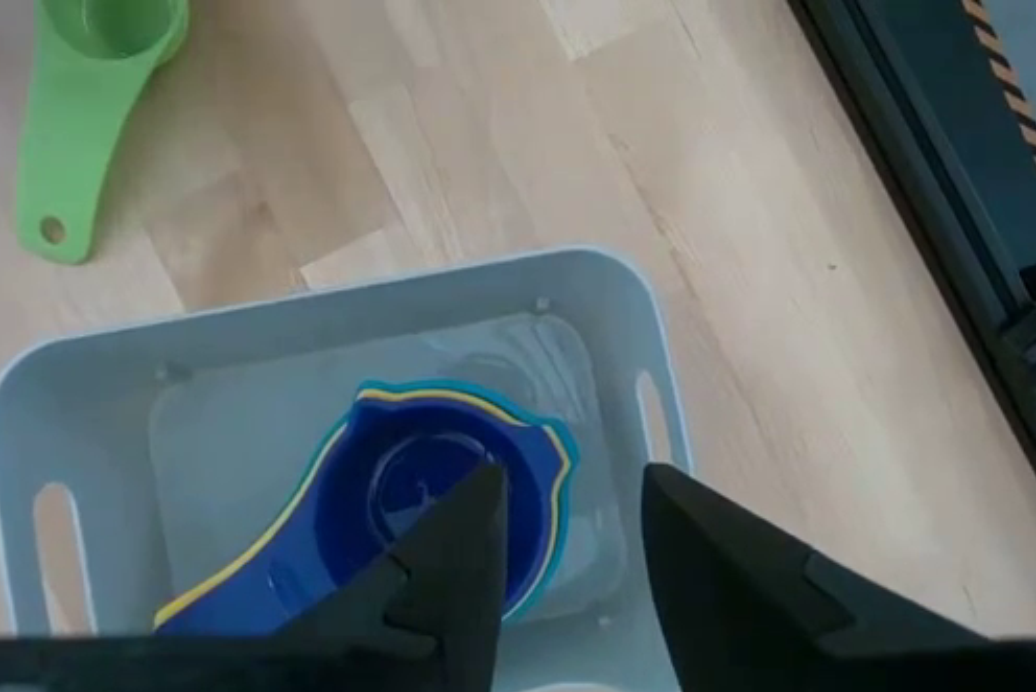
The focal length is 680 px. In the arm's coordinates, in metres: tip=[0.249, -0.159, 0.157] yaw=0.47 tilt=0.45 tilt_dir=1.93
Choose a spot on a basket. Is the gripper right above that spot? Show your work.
Basket: at (38, 419)
Spot straight below the gripper: (535, 463)
Offset right in the picture ~ -0.150 m
Offset up in the picture ~ 0.012 m
Picture right, in the arm's axes = (cos(yaw), sin(yaw)) = (cos(0.47), sin(0.47)) = (0.892, 0.453)
Picture up, in the arm's axes = (-sin(yaw), cos(yaw)) = (-0.453, 0.892)
Move = offset right * picture right + offset up * picture up = -0.150 * (0.892, 0.453) + 0.012 * (-0.453, 0.892) = (-0.139, -0.057) m
New position = tip + move = (0.249, -0.159) + (-0.139, -0.057) = (0.110, -0.216) m
Length of the move = sqrt((-0.139)**2 + (-0.057)**2) = 0.150 m
Lined up (within 0.02 m)? 0.150 >= 0.02, so no
